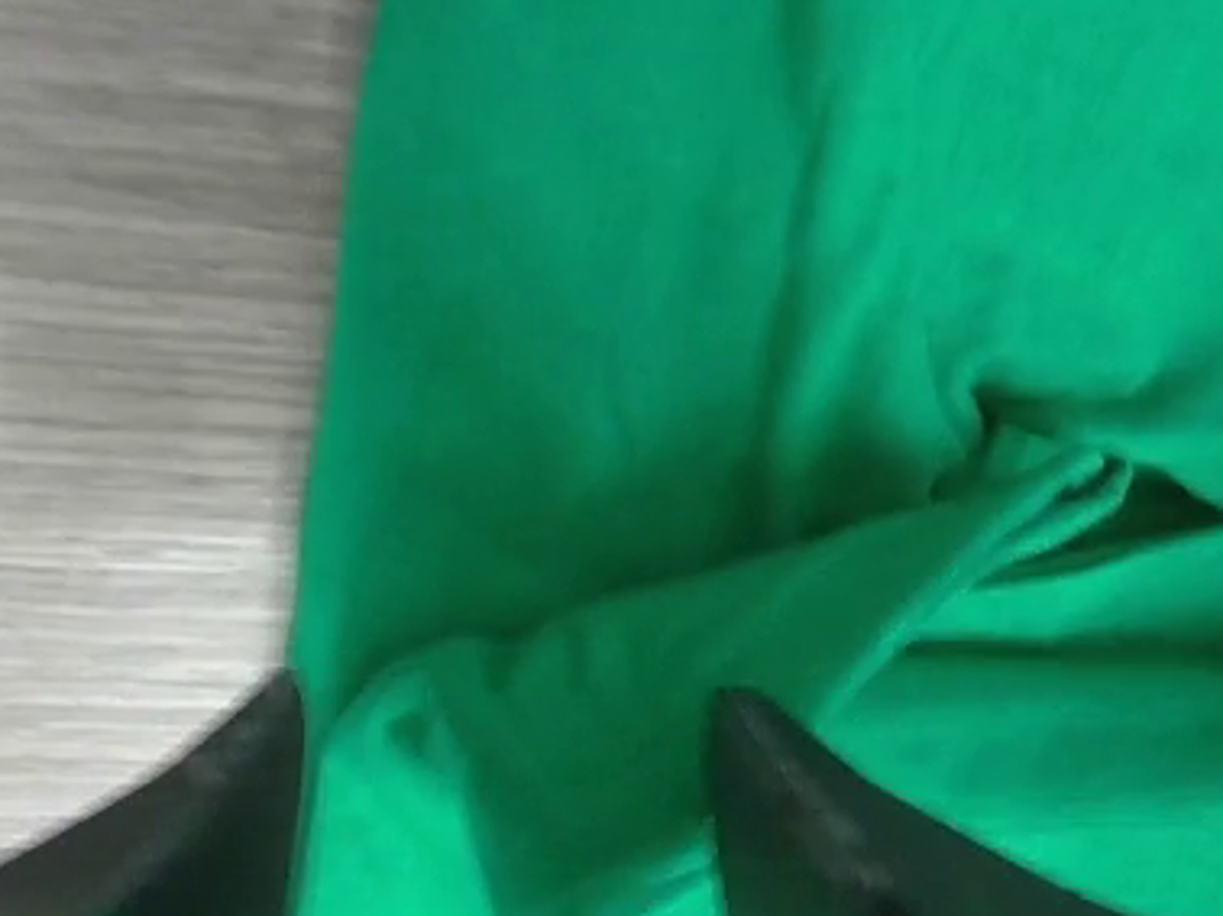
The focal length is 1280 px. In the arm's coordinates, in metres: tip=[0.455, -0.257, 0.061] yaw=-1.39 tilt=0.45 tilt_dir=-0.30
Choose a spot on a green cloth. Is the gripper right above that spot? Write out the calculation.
Green cloth: pixel (965, 231)
Spot straight below the gripper: (472, 581)
Gap right in the picture ≈ 0.061 m
Gap up in the picture ≈ 0.047 m
Picture right, in the arm's axes = (cos(yaw), sin(yaw)) = (cos(-1.39), sin(-1.39)) = (0.180, -0.984)
Picture up, in the arm's axes = (-sin(yaw), cos(yaw)) = (0.984, 0.180)
Move = gap right * picture right + gap up * picture up = 0.061 * (0.180, -0.984) + 0.047 * (0.984, 0.180) = (0.057, -0.052) m
Target = tip + move = (0.455, -0.257) + (0.057, -0.052) = (0.512, -0.309) m
Length of the move = sqrt(0.057^2 + (-0.052)^2) = 0.077 m
Lined up (within 0.02 m)? 0.077 >= 0.02, so no
